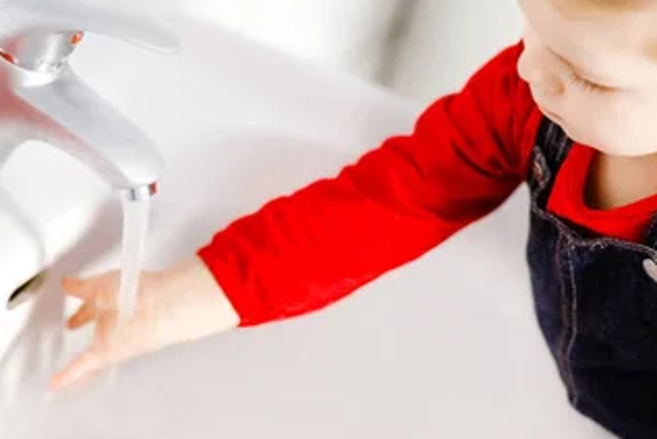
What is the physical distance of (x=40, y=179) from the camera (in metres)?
0.70

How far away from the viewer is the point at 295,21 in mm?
1100

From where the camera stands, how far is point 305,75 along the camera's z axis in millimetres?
832

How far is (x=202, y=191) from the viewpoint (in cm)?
79

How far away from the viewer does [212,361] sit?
792 millimetres

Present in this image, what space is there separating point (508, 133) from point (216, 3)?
25cm

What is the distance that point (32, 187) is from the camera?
70cm

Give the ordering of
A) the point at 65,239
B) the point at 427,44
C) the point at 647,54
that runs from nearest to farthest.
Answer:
the point at 647,54 → the point at 65,239 → the point at 427,44

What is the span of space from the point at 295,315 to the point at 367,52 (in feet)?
1.78

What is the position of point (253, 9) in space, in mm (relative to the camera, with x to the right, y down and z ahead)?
(-53, -148, 1014)

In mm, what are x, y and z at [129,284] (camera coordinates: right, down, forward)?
(-92, 30, 669)

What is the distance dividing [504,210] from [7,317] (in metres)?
0.30

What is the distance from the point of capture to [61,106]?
611 millimetres

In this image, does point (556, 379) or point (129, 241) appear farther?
point (556, 379)

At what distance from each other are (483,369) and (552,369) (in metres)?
0.04

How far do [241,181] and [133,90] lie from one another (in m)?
0.08

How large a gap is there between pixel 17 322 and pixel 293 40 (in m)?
0.47

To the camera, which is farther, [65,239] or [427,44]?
[427,44]

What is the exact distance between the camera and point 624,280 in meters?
0.75

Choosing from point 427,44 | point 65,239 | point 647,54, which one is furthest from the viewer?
point 427,44

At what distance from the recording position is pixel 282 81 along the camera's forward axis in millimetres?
826

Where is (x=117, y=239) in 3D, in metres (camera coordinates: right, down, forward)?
(-0.11, 0.01, 0.74)
